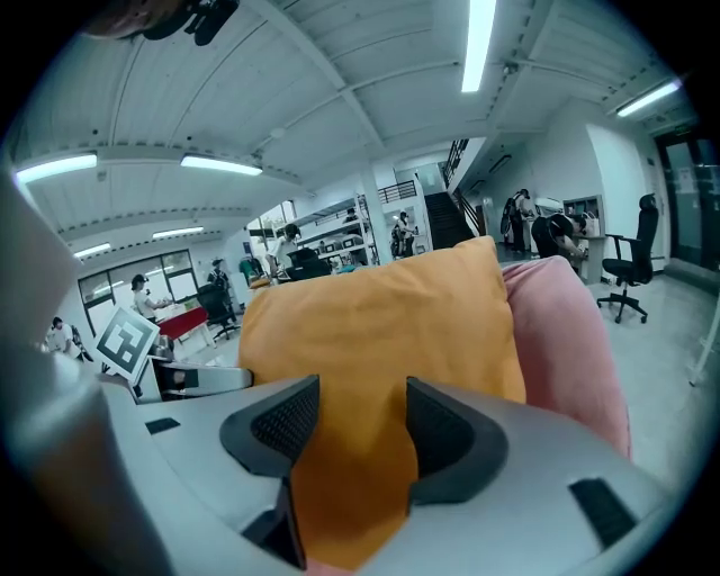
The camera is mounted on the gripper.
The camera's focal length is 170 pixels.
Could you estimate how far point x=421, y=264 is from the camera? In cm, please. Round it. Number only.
18
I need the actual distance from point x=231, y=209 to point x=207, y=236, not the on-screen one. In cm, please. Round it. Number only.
162
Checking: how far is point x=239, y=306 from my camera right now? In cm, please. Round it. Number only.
477
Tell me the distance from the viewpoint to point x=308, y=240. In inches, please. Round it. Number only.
129
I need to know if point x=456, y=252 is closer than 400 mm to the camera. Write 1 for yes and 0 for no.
1
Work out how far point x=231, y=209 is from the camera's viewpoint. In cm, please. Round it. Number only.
343
